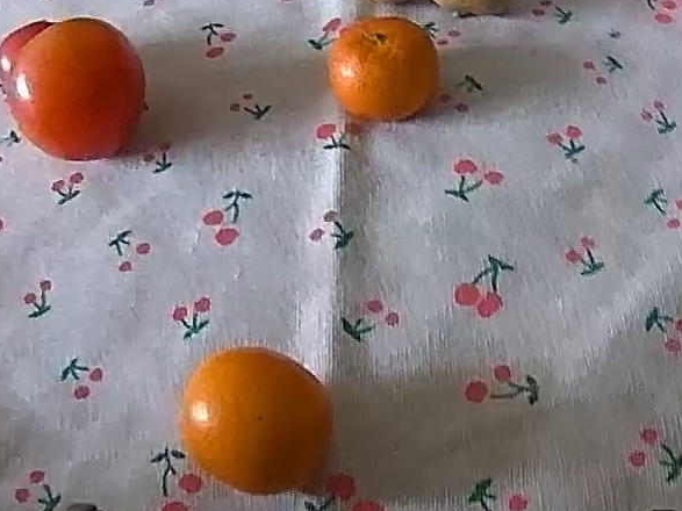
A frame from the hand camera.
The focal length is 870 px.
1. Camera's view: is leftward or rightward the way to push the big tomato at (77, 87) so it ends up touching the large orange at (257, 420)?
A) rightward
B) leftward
A) rightward
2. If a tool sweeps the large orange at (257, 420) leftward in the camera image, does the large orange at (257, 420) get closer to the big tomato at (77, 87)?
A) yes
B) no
A) yes
